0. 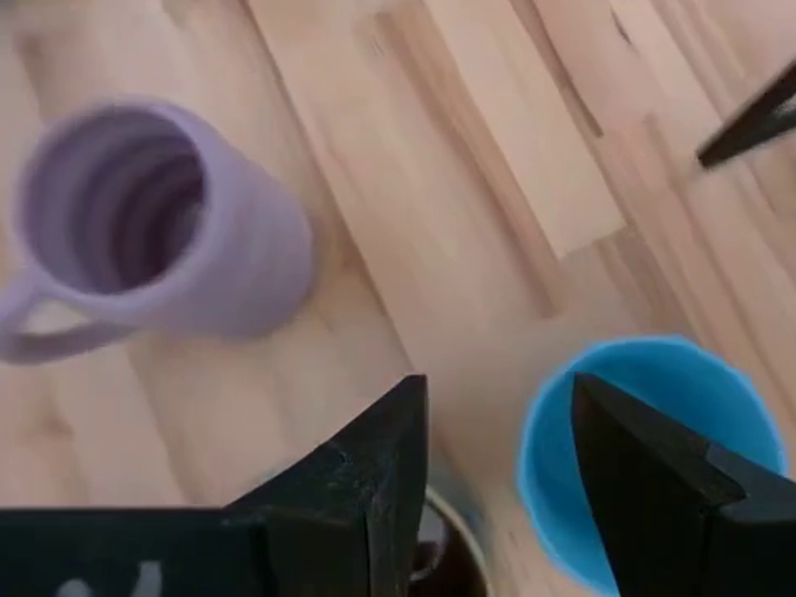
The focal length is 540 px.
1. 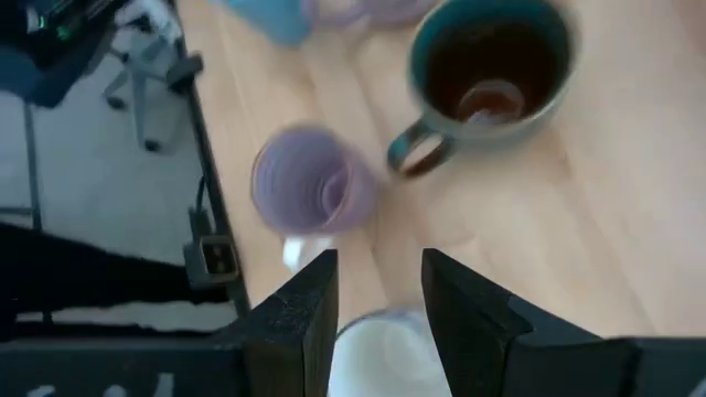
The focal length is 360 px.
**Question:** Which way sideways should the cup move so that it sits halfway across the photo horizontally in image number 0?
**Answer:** right

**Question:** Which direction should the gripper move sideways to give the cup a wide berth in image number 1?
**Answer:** left

